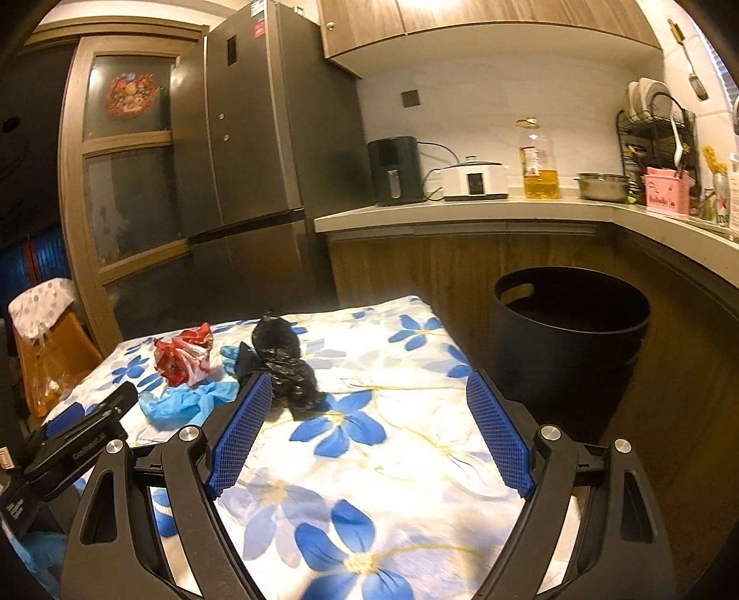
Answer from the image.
As the crow flies, the kitchen counter at (462, 213) to point (418, 331) is 0.48 metres.
Checking the oil bottle at (538, 162) against the black bag at (287, 365), the farther from the camera turns out to be the oil bottle.
The wrapper at (185, 356) is at a depth of 0.31 metres.
